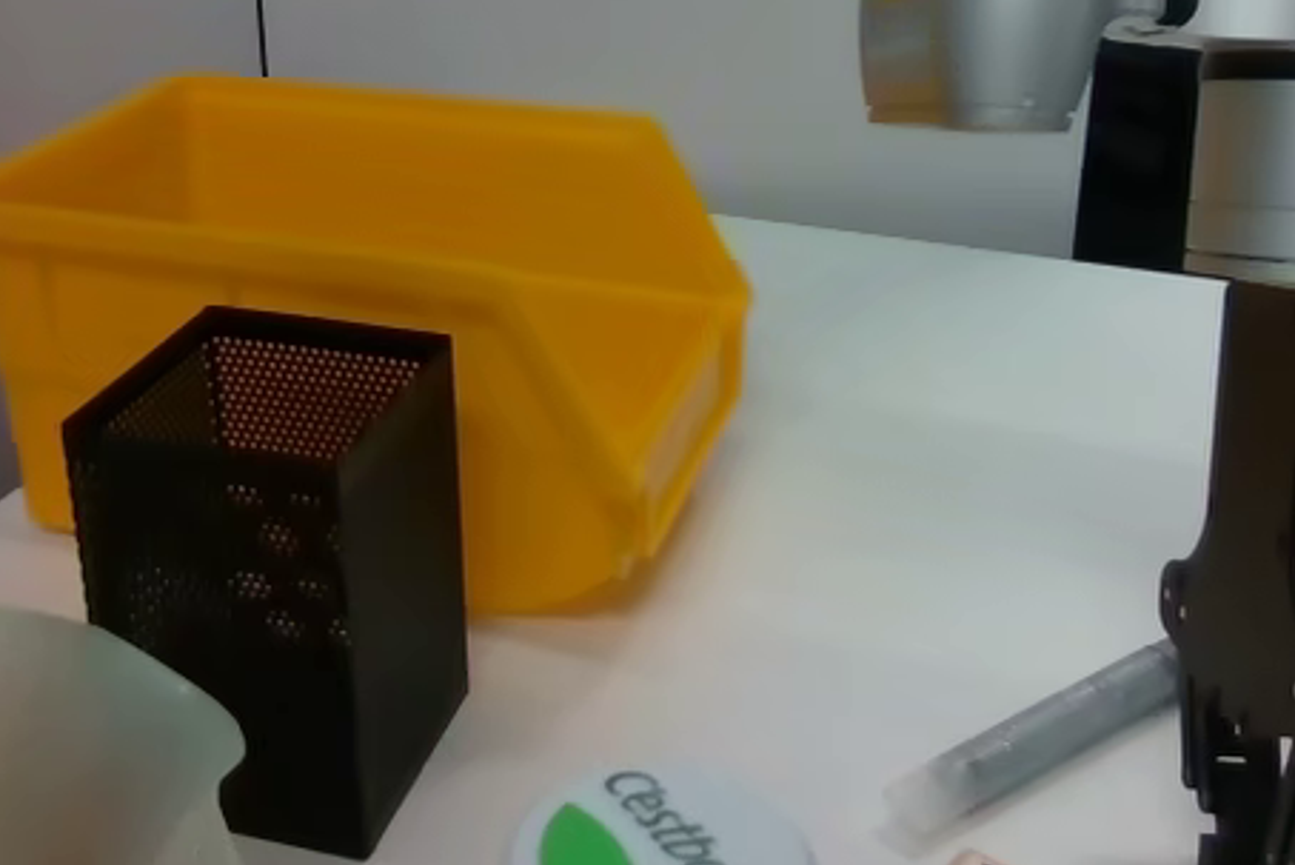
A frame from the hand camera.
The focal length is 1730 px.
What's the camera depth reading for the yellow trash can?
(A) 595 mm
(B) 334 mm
A
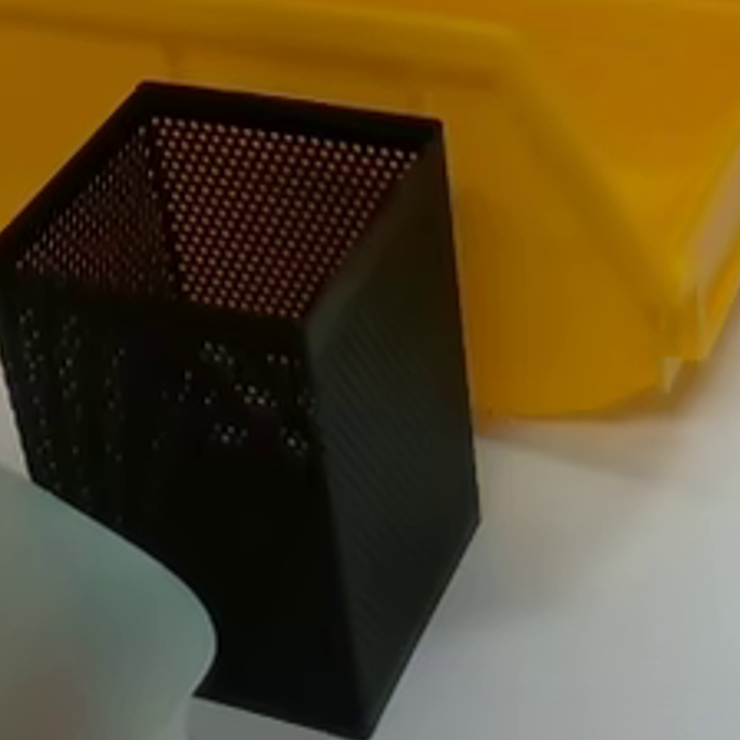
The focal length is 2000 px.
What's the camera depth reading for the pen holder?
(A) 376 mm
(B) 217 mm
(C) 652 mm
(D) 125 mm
A
